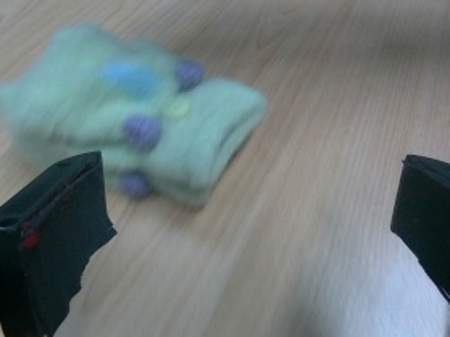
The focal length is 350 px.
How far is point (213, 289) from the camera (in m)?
0.141
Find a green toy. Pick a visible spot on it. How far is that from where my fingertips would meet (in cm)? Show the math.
Where the fingertips would meet: at (247, 183), depth ≈ 11.4 cm
Green toy: at (110, 97), depth ≈ 15.9 cm
Forward = object depth − fingertip depth = 15.9 − 11.4 = 4.5 cm
Right of the fingertips ≈ -5.8 cm
Down from the fingertips ≈ -3.6 cm
Straight-line distance = √(forward² + right² + down²) = √(4.5² + (-5.8)² + (-3.6)²) = 8.2 cm
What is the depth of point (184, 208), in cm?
16.5
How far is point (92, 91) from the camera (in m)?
0.156
